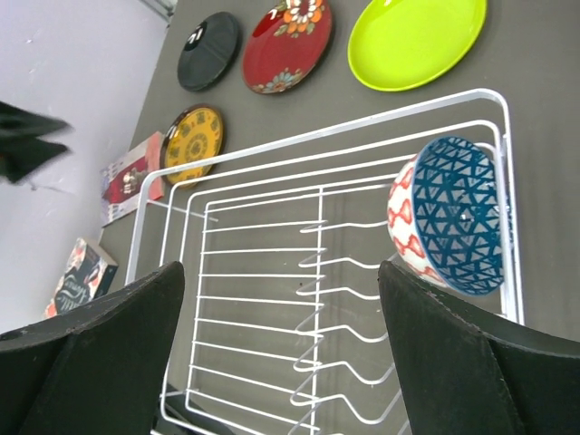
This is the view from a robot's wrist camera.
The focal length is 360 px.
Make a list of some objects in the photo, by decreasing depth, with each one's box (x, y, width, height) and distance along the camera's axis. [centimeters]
black plate: [178, 12, 62, 80], 61.7 cm
yellow and black plate: [160, 104, 64, 81], 59.6 cm
red floral plate: [243, 0, 90, 94], 51.8 cm
lime green plate: [348, 0, 139, 92], 41.3 cm
white wire dish rack: [142, 89, 382, 346], 40.9 cm
blue patterned bowl: [388, 136, 116, 159], 30.3 cm

